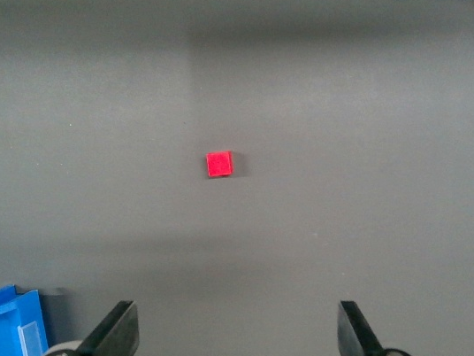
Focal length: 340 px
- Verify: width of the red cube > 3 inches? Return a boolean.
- False
